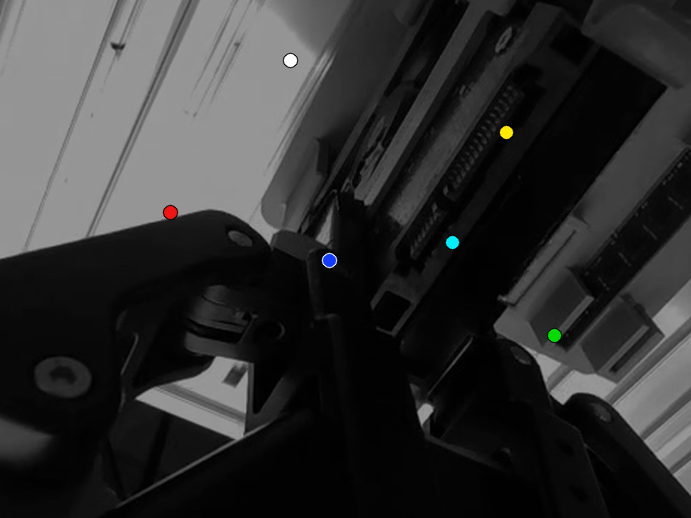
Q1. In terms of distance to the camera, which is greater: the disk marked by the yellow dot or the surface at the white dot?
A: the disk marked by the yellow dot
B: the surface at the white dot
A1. B

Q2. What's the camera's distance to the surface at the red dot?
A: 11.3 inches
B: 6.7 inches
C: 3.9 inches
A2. A

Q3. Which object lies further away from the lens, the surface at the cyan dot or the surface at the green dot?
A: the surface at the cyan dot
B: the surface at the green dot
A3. B

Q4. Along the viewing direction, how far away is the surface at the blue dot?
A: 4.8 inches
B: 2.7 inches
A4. A

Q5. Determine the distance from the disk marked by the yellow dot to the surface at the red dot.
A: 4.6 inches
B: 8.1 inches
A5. B

